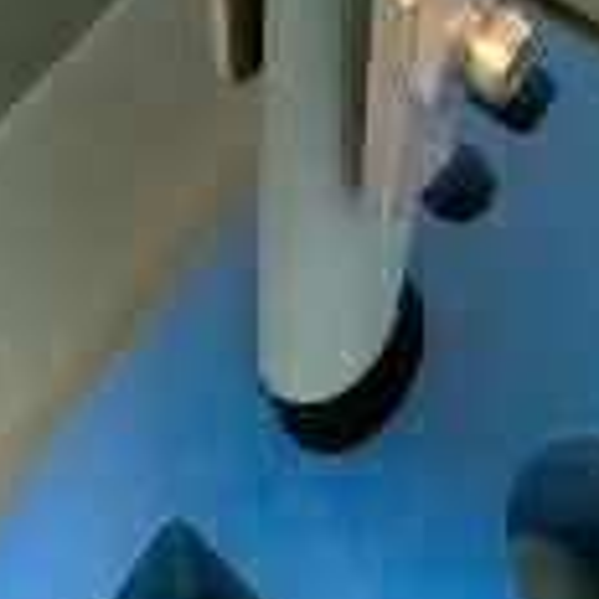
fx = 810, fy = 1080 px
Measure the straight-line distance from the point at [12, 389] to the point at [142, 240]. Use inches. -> Around 2.2 in.
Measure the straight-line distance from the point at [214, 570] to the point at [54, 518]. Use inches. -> Around 1.5 in.
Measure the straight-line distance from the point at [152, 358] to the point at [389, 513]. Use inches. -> Around 2.5 in.
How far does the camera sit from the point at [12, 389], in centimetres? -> 25.2 cm, roughly.
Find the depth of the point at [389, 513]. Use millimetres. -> It's roughly 185 mm from the lens.
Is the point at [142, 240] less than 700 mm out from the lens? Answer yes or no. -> yes
